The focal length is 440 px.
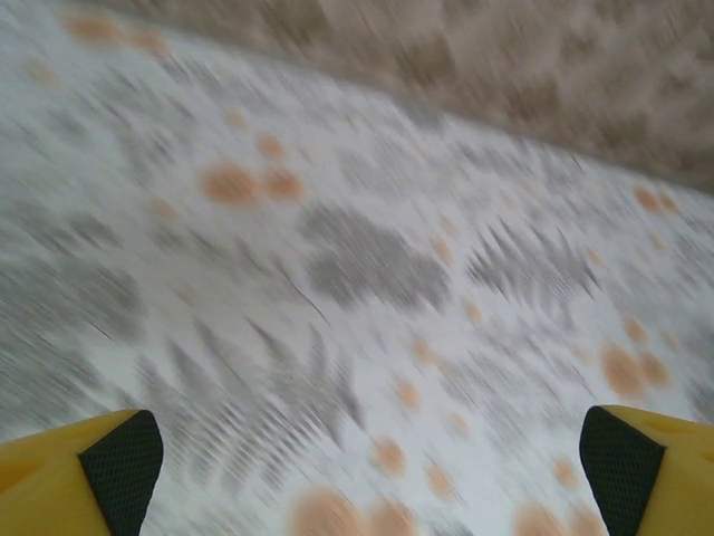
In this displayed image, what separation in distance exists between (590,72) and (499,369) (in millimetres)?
356

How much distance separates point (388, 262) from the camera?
13.66 inches

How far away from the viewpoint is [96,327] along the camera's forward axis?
0.250 metres

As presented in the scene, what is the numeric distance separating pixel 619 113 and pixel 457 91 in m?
0.207

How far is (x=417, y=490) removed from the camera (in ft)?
0.887

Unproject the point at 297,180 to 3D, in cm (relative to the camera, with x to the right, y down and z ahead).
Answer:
(-5.2, -7.2, 35.4)

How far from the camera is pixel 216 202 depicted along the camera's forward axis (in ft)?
1.041

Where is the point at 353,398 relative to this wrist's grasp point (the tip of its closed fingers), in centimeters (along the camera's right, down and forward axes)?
(-0.7, 5.0, 19.0)

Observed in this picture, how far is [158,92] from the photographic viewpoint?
1.138 feet

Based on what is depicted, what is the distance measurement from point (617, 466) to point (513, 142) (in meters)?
0.466

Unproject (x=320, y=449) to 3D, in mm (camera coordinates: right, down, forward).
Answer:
(-24, 109, 262)

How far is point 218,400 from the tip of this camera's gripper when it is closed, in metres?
0.187

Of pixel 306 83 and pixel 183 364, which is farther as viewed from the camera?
pixel 306 83

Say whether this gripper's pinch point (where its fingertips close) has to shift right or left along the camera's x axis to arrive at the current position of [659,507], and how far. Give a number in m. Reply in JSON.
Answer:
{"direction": "right", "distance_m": 0.047}

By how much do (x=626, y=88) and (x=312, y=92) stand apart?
0.361 metres

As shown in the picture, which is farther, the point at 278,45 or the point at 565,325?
the point at 278,45

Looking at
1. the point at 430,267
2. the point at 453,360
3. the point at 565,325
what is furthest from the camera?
the point at 565,325

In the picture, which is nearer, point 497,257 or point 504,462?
point 504,462

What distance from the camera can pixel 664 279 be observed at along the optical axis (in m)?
0.470

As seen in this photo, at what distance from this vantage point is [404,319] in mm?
327

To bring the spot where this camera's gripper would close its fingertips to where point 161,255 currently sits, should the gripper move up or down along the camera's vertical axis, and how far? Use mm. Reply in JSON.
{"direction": "up", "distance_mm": 43}

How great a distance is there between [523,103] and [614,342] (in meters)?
0.288

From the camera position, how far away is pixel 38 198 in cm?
27.3

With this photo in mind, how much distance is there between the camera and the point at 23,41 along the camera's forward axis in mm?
325

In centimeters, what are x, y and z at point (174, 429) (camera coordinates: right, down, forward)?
(-10.3, 8.9, 23.9)

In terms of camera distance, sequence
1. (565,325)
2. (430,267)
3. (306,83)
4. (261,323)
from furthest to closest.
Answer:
(306,83) → (565,325) → (430,267) → (261,323)

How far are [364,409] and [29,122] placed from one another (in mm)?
299
